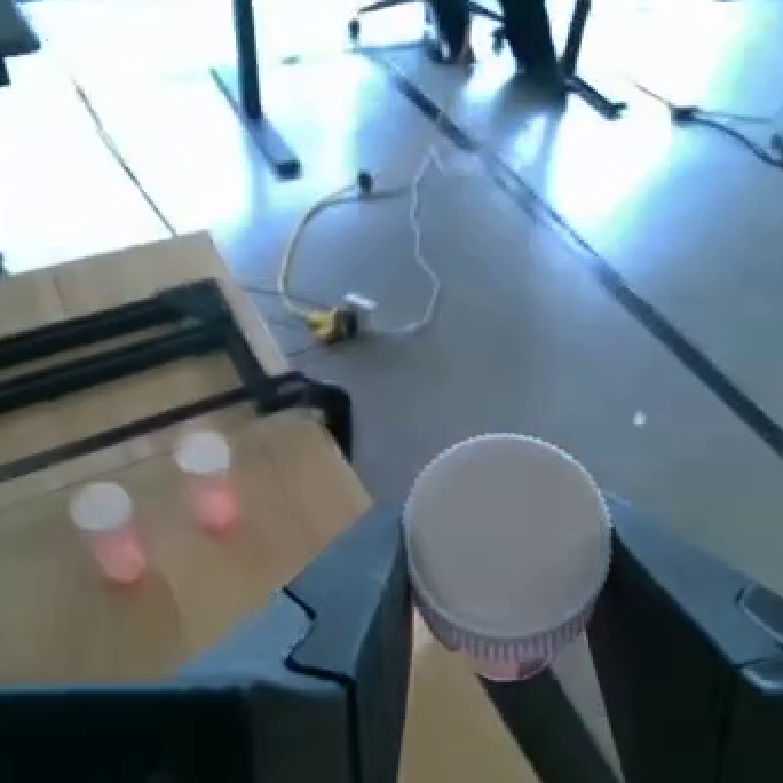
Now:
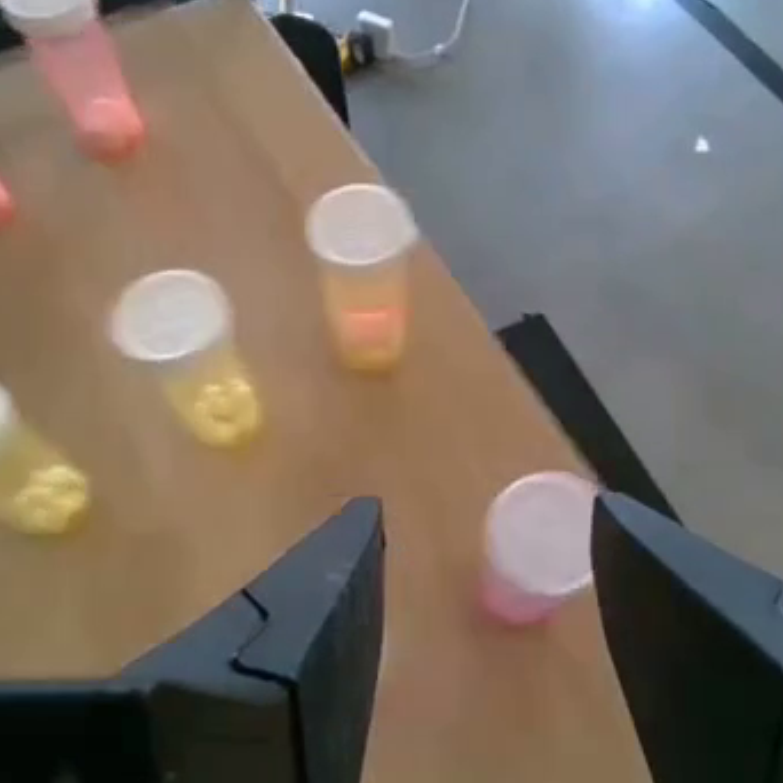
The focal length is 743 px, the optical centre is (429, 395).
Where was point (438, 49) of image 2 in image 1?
[412, 327]
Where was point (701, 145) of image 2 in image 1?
[639, 418]
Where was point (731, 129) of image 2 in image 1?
[665, 408]
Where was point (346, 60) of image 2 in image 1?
[333, 332]
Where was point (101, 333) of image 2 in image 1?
hidden
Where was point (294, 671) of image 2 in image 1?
on the gripper
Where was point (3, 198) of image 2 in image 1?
[142, 563]
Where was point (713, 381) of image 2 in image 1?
hidden
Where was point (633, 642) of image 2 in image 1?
on the gripper
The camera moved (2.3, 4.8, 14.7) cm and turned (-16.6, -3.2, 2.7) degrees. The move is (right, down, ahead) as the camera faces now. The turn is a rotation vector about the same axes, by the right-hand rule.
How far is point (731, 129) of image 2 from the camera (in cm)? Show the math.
Same point in image 1: (665, 408)
Lens distortion: small
Without the rotation = (665, 408) rotated by (16.6, 3.2, -2.7) degrees = (718, 172)
Parallax in y = 172 - 129 = 43 px
Pixels from centre = 172 - 395 = -223 px
Depth = (focal length × move down - pixels from centre × move ahead) / parallax = (743 × 4.8 - (-223) × 14.7) / 43 = (3566.4 - (-3278.1)) / 43 = 6844.5 / 43 = 159.2 cm
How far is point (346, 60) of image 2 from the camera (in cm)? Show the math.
Same point in image 1: (333, 332)
Lens distortion: small
Without the rotation = (333, 332) rotated by (16.6, 3.2, -2.7) degrees = (362, 108)
Parallax in y = 108 - 60 = 48 px
Pixels from centre = 108 - 395 = -287 px
Depth = (focal length × move down - pixels from centre × move ahead) / parallax = (743 × 4.8 - (-287) × 14.7) / 48 = (3566.4 - (-4218.9)) / 48 = 7785.3 / 48 = 162.2 cm
